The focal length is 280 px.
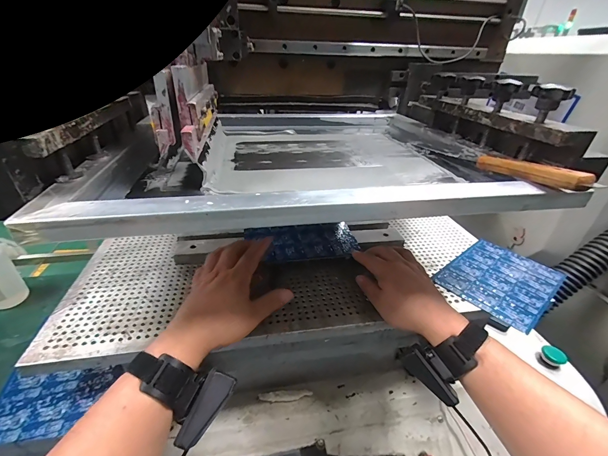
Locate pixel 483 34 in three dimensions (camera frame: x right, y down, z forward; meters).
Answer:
(0.372, -0.400, 0.609)

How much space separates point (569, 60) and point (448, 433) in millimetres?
996

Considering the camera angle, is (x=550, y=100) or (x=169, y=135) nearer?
(x=169, y=135)

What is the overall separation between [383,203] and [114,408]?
294mm

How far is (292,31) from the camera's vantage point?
0.551 metres

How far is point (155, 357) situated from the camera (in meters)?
0.263

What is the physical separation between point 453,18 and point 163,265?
28.69 inches

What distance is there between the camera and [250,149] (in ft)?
1.443

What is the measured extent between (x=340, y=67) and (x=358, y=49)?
47 mm

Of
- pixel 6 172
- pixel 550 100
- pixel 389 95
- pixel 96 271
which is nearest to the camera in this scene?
pixel 6 172

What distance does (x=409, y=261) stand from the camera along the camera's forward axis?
41.3 centimetres

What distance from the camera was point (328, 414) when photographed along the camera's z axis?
45.6 cm

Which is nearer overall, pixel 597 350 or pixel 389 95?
pixel 389 95

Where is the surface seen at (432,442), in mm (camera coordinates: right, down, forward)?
(213, 356, 471)

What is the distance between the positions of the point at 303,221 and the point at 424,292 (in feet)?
0.666

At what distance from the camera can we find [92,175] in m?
0.278

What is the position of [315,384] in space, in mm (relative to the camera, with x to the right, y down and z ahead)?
(19, 269, 482)

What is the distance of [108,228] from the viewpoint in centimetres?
21.2

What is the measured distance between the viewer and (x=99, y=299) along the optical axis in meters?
0.388

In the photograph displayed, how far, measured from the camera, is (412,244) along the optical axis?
541mm

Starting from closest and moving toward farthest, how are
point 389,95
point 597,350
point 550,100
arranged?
point 550,100 → point 389,95 → point 597,350

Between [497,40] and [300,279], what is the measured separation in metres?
0.676

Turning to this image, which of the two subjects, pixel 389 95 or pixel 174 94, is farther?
pixel 389 95
